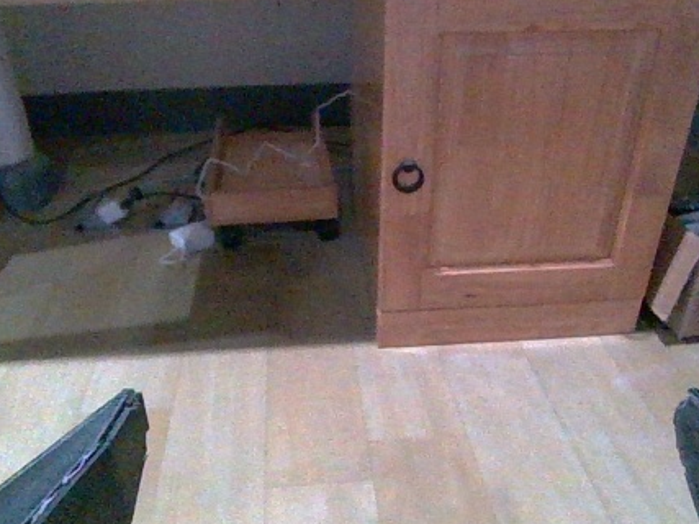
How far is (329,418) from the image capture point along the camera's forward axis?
0.86 metres

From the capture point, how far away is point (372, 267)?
1024 mm

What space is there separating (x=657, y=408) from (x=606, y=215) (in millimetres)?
270

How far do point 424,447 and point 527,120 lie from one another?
435 mm

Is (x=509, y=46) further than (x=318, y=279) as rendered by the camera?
No

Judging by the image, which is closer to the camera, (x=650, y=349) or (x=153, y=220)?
(x=650, y=349)

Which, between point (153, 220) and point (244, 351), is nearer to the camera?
point (244, 351)

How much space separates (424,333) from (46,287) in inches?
27.00

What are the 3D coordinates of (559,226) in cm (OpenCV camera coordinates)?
(29.3, -4.9, 91.0)

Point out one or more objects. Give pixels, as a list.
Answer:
- wheeled wooden stand (272, 182)

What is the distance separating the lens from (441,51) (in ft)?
2.57

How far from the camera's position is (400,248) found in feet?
2.99

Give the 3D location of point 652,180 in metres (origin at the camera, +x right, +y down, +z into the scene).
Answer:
(0.413, -0.111, 0.884)

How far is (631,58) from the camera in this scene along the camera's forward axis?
801 mm

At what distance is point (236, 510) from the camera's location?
742 mm

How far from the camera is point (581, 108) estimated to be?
2.721ft

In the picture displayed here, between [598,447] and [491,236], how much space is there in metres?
0.31

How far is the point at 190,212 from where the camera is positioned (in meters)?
1.40
